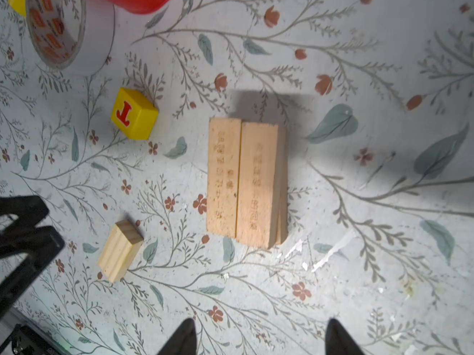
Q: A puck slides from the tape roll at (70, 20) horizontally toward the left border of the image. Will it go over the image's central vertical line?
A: no
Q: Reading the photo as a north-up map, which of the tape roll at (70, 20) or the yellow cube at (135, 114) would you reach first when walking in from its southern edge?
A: the yellow cube
